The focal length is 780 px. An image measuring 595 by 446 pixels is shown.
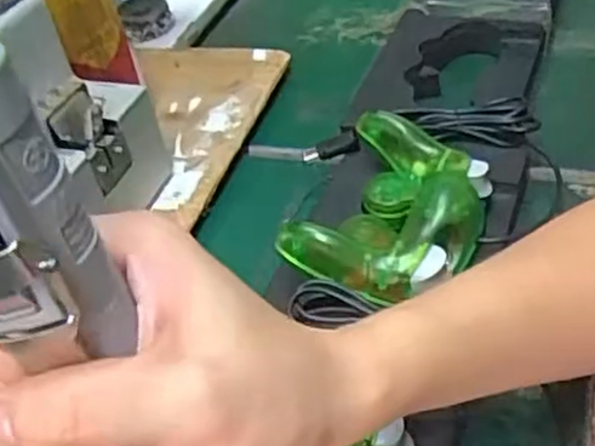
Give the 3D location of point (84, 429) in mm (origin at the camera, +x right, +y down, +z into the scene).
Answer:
(-52, 51, 201)

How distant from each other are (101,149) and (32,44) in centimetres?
9.0

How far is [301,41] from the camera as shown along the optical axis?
761mm

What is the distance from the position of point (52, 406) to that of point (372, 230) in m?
0.292

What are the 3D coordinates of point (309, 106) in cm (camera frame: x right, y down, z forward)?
(1.1, -10.2, 67.9)

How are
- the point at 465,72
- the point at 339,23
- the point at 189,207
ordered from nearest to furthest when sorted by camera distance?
the point at 189,207, the point at 465,72, the point at 339,23

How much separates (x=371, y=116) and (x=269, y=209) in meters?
0.145

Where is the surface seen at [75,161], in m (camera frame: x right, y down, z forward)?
(-0.136, -0.038, 0.503)

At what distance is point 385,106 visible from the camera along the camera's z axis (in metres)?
0.610

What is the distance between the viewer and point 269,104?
684 millimetres

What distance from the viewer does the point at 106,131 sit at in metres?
0.523

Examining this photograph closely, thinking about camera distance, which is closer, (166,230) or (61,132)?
(166,230)

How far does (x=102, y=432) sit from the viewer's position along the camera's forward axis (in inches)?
7.98

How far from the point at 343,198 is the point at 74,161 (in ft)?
0.572

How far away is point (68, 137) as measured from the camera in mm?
499

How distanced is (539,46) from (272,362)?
0.501 m

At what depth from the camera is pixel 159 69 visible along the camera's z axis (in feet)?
2.328

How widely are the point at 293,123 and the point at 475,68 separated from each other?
170 mm

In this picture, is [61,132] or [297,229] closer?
[297,229]

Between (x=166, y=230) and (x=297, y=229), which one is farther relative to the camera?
(x=297, y=229)

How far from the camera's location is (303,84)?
2.322 ft

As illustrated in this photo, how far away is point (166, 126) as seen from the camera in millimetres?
643

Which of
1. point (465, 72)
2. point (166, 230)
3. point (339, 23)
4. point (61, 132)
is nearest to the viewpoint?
point (166, 230)
